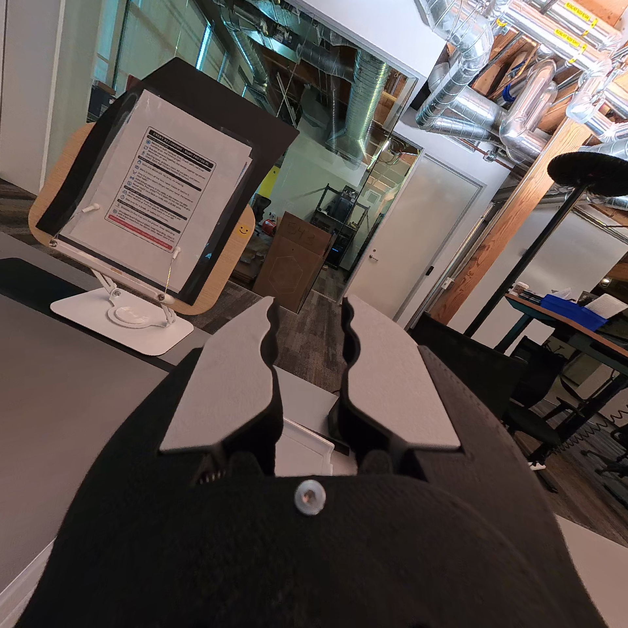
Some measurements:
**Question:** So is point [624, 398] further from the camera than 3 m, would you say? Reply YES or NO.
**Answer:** YES

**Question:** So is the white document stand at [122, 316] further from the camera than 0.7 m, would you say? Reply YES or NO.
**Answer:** NO

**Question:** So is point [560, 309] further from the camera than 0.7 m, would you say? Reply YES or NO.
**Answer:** YES

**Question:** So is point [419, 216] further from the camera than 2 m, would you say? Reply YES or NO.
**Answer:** YES

